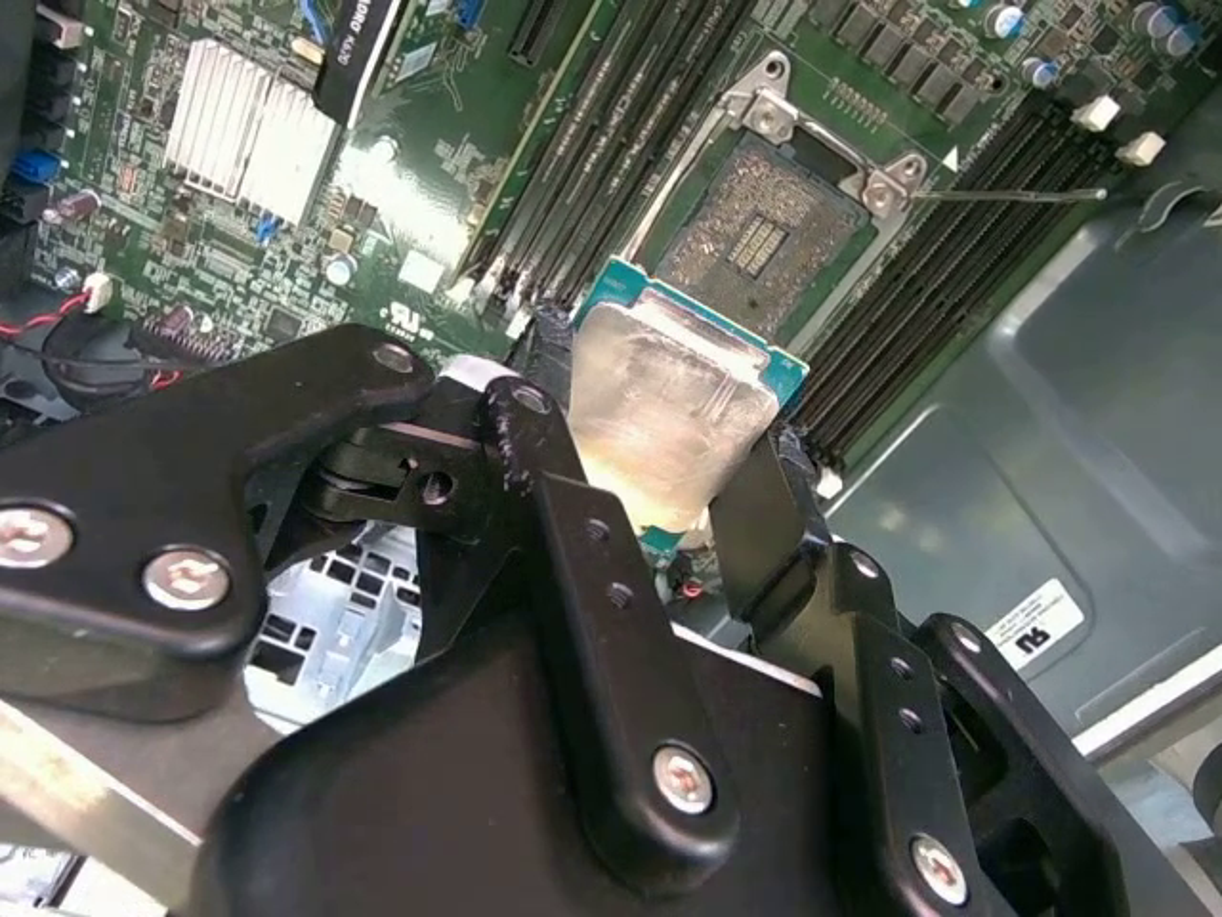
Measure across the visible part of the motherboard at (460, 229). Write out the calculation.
Physical size ≈ 35.3 cm
Edge pixels: (39, 229), (1072, 229)
Size in pixels = 1072 - 39 = 1033 px
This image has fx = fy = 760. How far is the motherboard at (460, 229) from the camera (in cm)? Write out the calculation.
Distance = focal length * physical size / size in pixels = 760 * 35.3 / 1033 = 26.0 cm
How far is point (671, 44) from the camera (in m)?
0.223
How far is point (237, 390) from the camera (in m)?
0.083
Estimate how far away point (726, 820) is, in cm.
6.1
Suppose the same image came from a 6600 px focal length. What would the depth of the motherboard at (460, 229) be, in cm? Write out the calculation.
Distance = focal length * physical size / size in pixels = 6600 * 35.3 / 1033 = 225.5 cm
